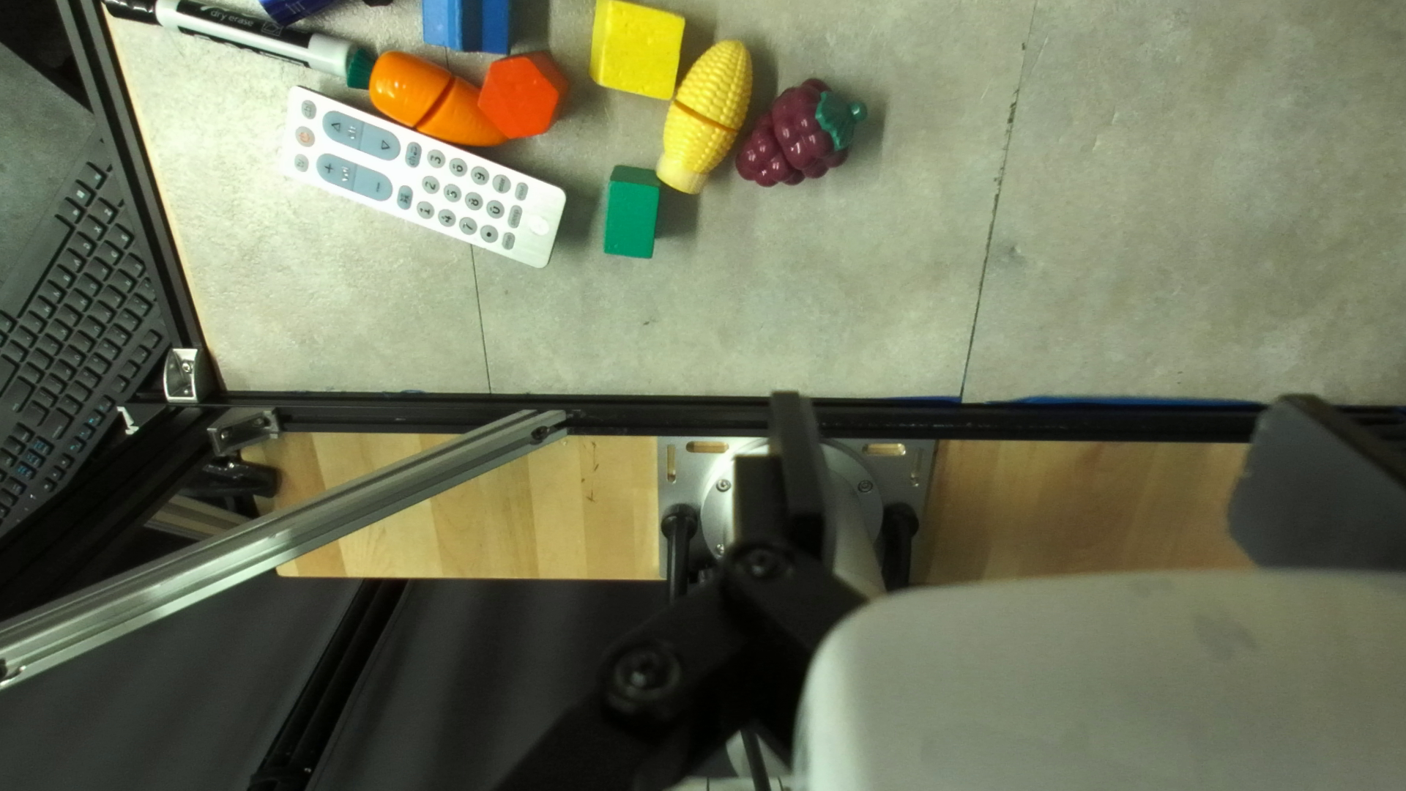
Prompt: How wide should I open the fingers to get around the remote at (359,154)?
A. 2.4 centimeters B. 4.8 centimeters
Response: B

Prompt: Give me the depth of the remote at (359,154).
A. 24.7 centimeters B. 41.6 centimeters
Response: B

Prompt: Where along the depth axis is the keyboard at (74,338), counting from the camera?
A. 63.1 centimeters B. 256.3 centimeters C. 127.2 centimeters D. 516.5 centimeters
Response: A

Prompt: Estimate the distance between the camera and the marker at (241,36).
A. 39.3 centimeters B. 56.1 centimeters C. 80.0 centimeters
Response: A

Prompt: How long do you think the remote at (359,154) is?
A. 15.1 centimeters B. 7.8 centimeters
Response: A

